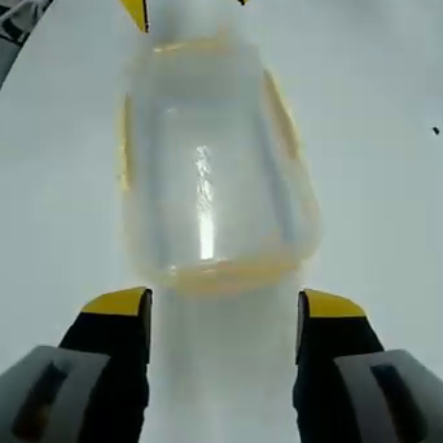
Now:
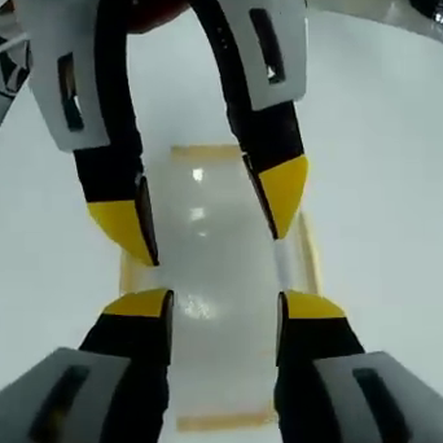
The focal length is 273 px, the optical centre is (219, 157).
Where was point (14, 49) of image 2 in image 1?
[19, 13]
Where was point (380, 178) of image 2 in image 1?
[361, 93]
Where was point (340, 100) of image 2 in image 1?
[323, 29]
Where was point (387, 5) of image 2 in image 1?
out of view
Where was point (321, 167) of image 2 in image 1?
[303, 80]
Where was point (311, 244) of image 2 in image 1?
[292, 141]
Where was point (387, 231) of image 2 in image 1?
[369, 138]
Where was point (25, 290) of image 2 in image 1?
[29, 197]
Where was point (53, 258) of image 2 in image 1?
[57, 163]
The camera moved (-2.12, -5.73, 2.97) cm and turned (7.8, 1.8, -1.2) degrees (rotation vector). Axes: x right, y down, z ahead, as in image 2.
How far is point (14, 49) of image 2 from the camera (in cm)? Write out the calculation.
Match in image 1: (19, 13)
Lens distortion: too large to triangulate
Depth by eye ~ 68.6 cm
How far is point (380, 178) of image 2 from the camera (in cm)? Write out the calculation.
Match in image 1: (361, 93)
Lens distortion: too large to triangulate
Depth by eye ~ 27.2 cm
